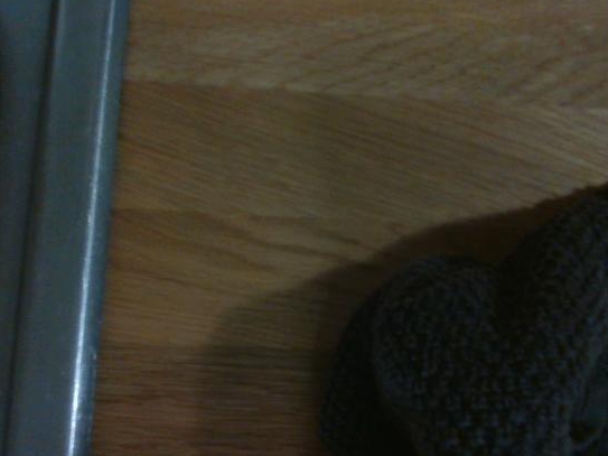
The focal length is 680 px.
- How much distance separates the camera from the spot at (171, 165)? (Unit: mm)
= 249
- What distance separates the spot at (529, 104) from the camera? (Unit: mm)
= 261
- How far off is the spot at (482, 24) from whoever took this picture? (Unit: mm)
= 265
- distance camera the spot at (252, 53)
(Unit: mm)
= 259
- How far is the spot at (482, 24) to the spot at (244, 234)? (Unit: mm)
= 123
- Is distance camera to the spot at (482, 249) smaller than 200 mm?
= no
